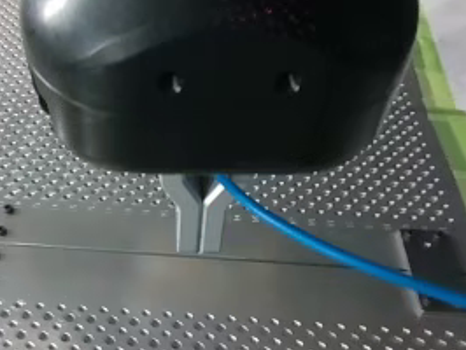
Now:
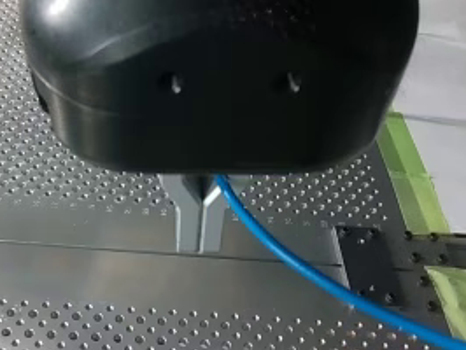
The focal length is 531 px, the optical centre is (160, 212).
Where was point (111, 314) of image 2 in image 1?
[168, 320]
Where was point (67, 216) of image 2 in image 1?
[121, 221]
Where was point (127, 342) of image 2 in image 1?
[185, 349]
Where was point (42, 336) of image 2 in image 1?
[101, 342]
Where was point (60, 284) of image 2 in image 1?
[116, 289]
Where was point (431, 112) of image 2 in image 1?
out of view
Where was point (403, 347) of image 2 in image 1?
out of view
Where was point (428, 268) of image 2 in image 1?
out of view
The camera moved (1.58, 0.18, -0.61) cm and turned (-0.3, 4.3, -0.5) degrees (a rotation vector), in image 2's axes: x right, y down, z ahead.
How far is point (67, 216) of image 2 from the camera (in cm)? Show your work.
Same point in image 1: (121, 221)
Lens distortion: small
With the camera's turn undone = (121, 221) rotated by (0.3, -4.3, 0.5) degrees = (81, 218)
Shift in x = 81 - 67 = 14 px
Pixels from centre = 81 - 160 = -79 px
Depth = (focal length * move right - pixels from centre * move ahead) / shift = (531 * 1.58 - (-79) * (-0.61)) / 14 = (838.98 - 48.19) / 14 = 790.79 / 14 = 56.5 cm
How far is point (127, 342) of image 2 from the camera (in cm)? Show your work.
Same point in image 1: (185, 349)
Lens distortion: small
With the camera's turn undone = (185, 349) rotated by (0.3, -4.3, 0.5) degrees = (144, 346)
Shift in x = 144 - 127 = 17 px
Pixels from centre = 144 - 160 = -16 px
Depth = (focal length * move right - pixels from centre * move ahead) / shift = (531 * 1.58 - (-16) * (-0.61)) / 17 = (838.98 - 9.76) / 17 = 829.22 / 17 = 48.8 cm
